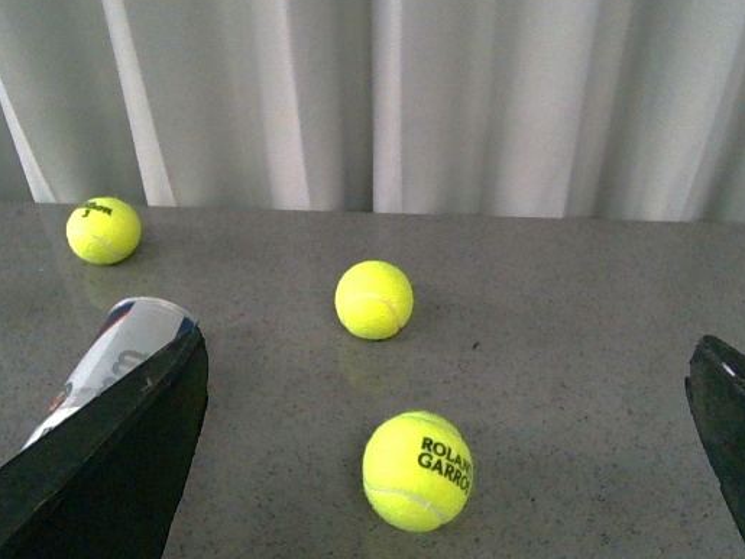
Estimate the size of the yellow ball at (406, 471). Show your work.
Real span ≈ 6.5 cm
Opposite edges: (363, 471), (473, 471)
Span in the image = 473 - 363 = 110 px
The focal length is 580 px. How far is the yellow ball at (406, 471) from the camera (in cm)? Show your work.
Depth = focal length × real span / span in the image = 580 × 6.5 / 110 = 34.3 cm
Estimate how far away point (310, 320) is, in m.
0.530
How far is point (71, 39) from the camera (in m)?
0.631
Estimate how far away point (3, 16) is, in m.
0.583
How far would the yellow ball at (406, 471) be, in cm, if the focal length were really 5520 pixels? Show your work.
Depth = focal length × real span / span in the image = 5520 × 6.5 / 110 = 326.2 cm
